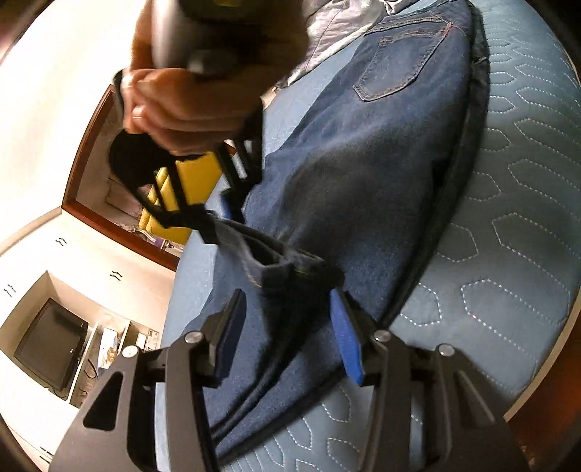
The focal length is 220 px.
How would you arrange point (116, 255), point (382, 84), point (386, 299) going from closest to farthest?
point (386, 299) < point (382, 84) < point (116, 255)

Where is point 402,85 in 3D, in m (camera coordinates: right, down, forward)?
(0.096, -0.129, 0.137)

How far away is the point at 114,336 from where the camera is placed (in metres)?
1.32

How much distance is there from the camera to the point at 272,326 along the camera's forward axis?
0.14m

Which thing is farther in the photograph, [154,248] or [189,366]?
[154,248]

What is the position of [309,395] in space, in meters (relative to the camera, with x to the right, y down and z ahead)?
(0.010, 0.080, 0.094)

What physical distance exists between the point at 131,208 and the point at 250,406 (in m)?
4.21

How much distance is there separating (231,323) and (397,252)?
81mm

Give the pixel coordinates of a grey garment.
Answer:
(334, 32)

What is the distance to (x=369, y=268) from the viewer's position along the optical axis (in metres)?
0.10

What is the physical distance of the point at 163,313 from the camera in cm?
181.8

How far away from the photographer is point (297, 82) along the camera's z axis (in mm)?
793

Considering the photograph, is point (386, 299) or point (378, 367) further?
point (386, 299)

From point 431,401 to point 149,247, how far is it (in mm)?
2883

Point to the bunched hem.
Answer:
(279, 261)

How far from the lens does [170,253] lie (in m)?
2.55

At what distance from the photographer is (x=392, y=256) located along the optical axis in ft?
0.31

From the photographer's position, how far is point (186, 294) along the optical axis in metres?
0.56

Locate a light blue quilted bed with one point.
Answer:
[515,225]
